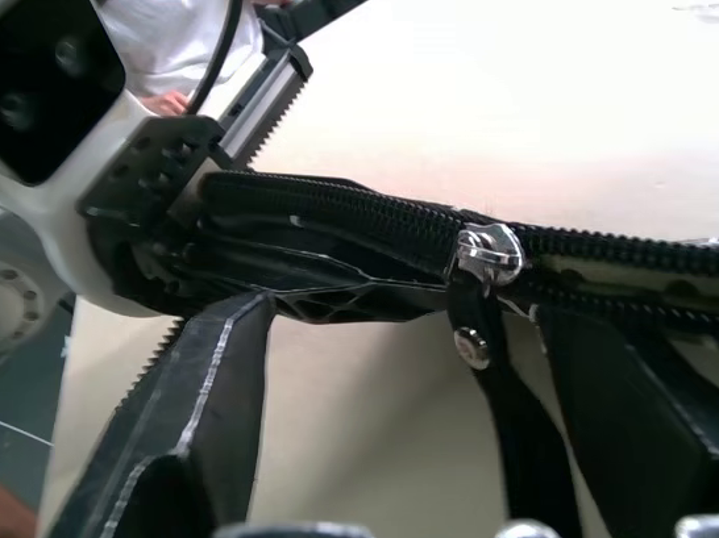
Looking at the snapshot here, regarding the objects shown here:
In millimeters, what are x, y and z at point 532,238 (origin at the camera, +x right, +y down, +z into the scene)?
(28, -5, 83)

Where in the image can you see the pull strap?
(511, 397)

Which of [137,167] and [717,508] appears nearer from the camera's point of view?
[717,508]

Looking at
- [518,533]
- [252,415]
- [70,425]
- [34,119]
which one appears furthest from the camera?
[70,425]

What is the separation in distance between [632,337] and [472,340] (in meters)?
0.024

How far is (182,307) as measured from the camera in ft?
0.515

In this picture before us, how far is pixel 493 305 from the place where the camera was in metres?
0.086

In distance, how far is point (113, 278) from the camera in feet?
0.487

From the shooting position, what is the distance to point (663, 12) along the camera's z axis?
284mm

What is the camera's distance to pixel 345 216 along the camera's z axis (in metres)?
0.110

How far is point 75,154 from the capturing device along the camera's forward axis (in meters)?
0.134

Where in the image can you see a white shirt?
(202, 16)

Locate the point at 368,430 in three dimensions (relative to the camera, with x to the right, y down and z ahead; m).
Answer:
(0.003, 0.054, 0.175)

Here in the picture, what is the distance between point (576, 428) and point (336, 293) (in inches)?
2.18

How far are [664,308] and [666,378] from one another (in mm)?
13

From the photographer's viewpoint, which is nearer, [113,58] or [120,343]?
[113,58]

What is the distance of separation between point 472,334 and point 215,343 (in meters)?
0.041

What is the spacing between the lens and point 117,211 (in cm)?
13.7

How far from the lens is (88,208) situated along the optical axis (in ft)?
0.449
